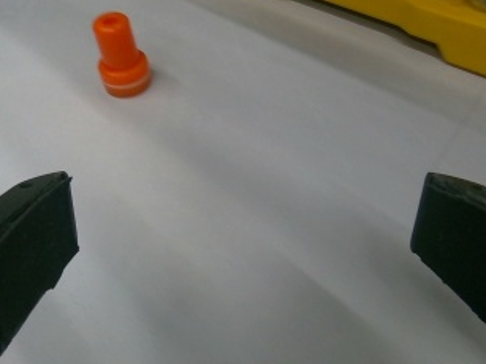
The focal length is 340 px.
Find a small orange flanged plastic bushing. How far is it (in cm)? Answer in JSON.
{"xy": [122, 64], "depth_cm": 16.9}
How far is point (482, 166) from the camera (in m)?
0.145
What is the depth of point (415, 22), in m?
0.185
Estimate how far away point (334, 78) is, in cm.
18.4
